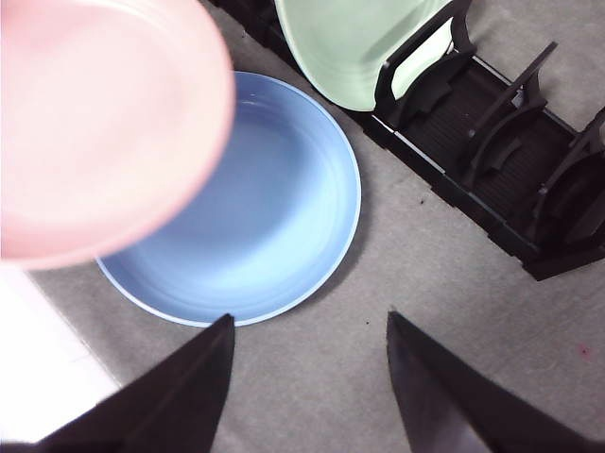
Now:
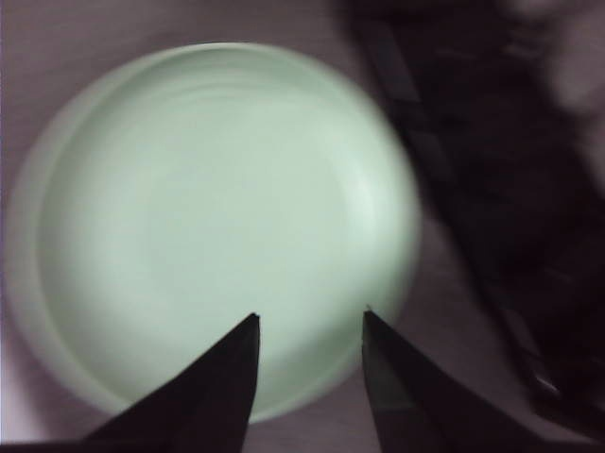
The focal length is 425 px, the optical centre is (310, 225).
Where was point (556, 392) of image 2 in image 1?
[536, 248]
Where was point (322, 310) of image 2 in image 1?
[316, 236]
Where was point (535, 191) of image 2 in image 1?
[467, 103]
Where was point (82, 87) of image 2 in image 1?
hidden
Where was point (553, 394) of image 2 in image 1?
[535, 250]
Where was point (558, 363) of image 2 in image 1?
[530, 225]
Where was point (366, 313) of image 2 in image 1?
on the gripper
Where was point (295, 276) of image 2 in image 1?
[288, 218]
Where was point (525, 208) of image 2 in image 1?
[462, 118]
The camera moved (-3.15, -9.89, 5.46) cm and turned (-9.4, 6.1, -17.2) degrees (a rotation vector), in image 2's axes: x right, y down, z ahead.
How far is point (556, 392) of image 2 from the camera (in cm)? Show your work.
Same point in image 1: (536, 248)
Lens distortion: small
Without the rotation = (536, 248) rotated by (9.4, -6.1, 17.2) degrees = (474, 236)
Disparity in y = 236 - 392 = -156 px
Pixels from centre = 236 - 225 = 11 px
Depth = (focal length * move down - pixels from centre * move ahead) / disparity = (425 * (-9.89) - 11 * 5.46) / (-156) = (-4203.25 - 60.06) / (-156) = -4263.31 / (-156) = 27.3 cm
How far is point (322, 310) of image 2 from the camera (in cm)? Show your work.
Same point in image 1: (316, 236)
Lens distortion: small
Without the rotation = (316, 236) rotated by (9.4, -6.1, 17.2) degrees = (278, 161)
Disparity in y = 161 - 310 = -149 px
Pixels from centre = 161 - 225 = -64 px
Depth = (focal length * move down - pixels from centre * move ahead) / disparity = (425 * (-9.89) - (-64) * 5.46) / (-149) = (-4203.25 - (-349.44)) / (-149) = -3853.81 / (-149) = 25.9 cm
